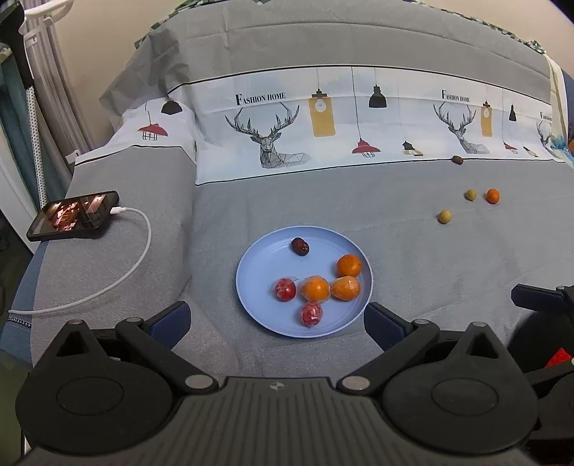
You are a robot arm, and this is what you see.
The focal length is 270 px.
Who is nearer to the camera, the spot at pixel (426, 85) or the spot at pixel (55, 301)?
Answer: the spot at pixel (55, 301)
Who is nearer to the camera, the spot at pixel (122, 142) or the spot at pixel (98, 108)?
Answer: the spot at pixel (122, 142)
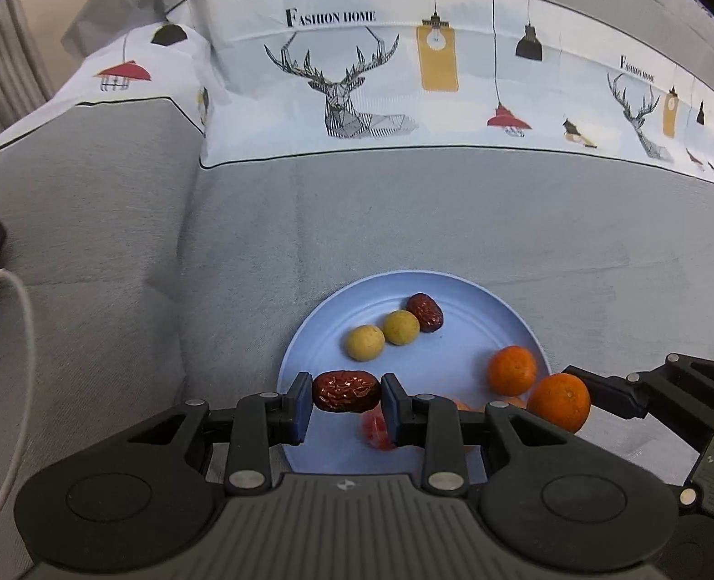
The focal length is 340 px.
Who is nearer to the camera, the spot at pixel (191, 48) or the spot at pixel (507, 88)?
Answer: the spot at pixel (191, 48)
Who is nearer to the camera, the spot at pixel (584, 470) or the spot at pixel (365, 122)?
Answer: the spot at pixel (584, 470)
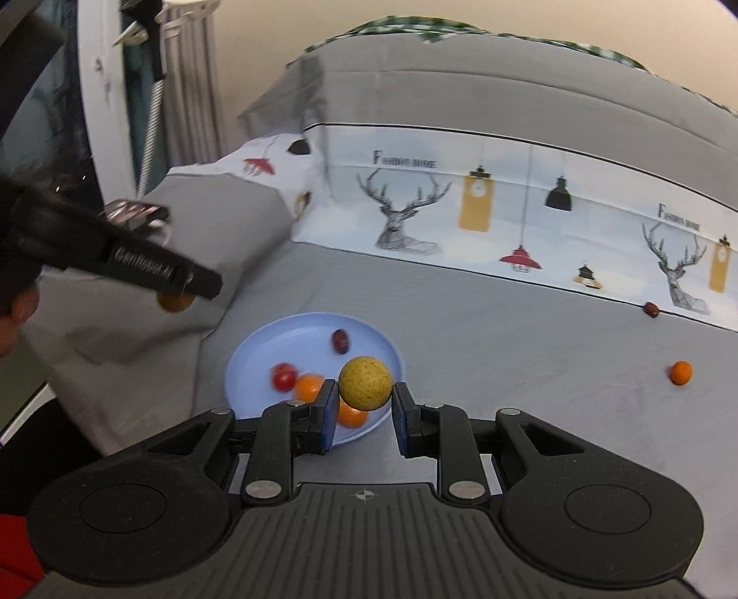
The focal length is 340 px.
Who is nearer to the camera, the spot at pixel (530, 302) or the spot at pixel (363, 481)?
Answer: the spot at pixel (363, 481)
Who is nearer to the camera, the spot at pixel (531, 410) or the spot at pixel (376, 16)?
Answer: the spot at pixel (531, 410)
